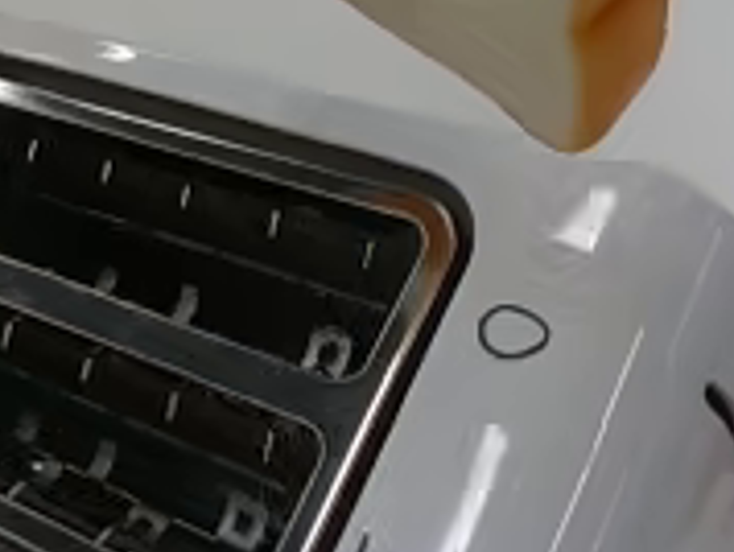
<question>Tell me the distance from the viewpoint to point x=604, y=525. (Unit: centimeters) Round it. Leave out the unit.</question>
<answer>23</answer>
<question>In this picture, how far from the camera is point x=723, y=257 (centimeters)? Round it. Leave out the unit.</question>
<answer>25</answer>
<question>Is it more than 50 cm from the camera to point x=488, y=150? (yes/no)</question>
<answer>no</answer>
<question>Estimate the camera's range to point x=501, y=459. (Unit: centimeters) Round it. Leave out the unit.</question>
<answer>23</answer>
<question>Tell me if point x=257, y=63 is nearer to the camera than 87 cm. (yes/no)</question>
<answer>yes</answer>
